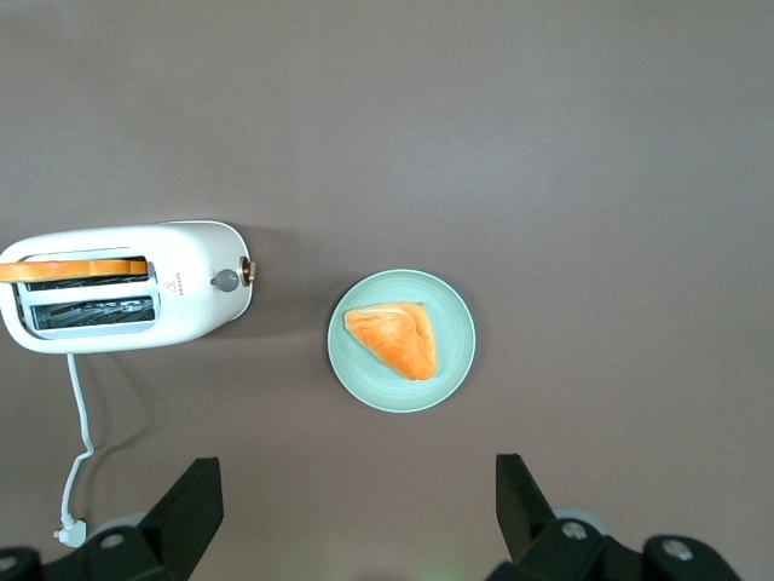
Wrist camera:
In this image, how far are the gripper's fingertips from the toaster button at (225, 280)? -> 0.391 m.
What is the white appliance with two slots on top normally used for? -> Toasting bread
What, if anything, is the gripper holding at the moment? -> Nothing
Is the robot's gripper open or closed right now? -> Open
